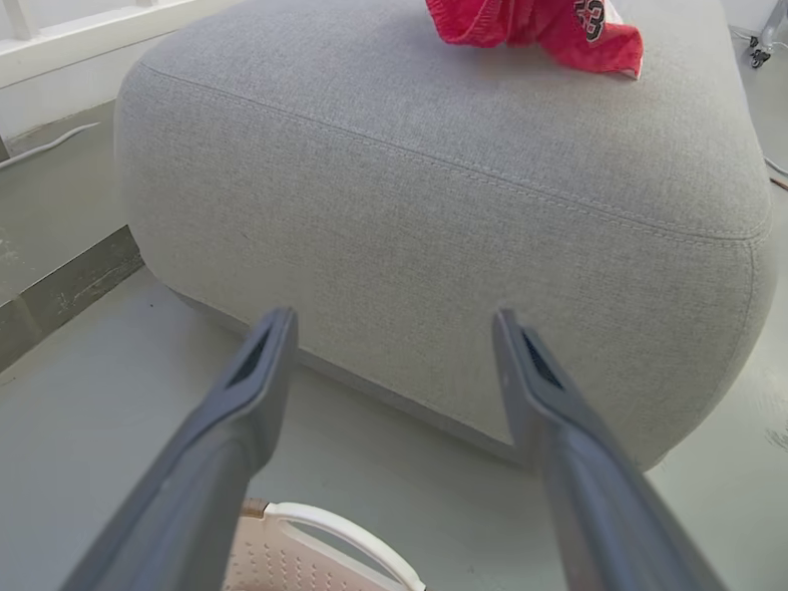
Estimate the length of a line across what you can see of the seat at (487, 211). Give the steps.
True size ≈ 49.6 cm
Opposite edges: (127, 217), (770, 208)
Size in pixels = √((770 - 127)² + (217 - 208)²) = 643 px
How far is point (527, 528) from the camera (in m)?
0.467
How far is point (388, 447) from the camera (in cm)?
51.2
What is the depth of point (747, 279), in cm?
28.9
